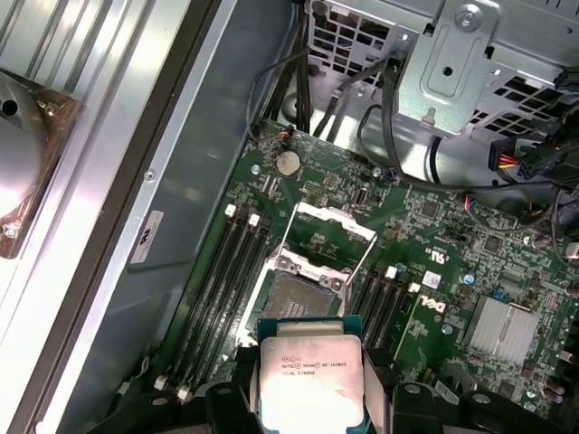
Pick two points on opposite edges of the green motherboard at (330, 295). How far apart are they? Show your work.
Real size ≈ 29.9 cm
Endpoints: (203, 245), (545, 381)
Apparent size = √((545 − 203)² + (381 − 245)²) = 368 px
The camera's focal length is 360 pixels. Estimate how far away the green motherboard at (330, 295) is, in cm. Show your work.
Depth = focal length × real size ÷ apparent size = 360 × 29.9 ÷ 368 = 29.2 cm
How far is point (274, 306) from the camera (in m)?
0.292
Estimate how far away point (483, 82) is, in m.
0.218
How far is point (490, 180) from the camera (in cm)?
30.8
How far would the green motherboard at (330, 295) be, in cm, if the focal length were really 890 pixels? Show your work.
Depth = focal length × real size ÷ apparent size = 890 × 29.9 ÷ 368 = 72.3 cm
